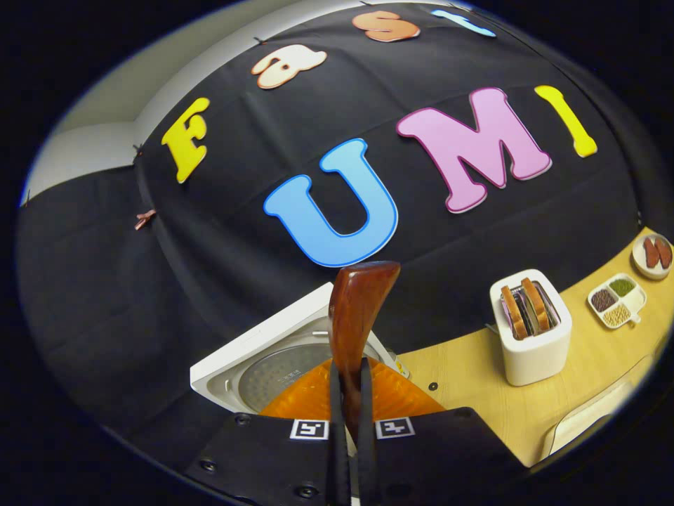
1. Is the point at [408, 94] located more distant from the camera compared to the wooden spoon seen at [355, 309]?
Yes
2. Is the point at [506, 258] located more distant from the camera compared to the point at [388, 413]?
Yes
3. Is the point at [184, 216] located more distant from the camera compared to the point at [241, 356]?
Yes
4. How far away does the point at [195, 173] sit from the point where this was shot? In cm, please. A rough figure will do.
The depth is 62 centimeters.
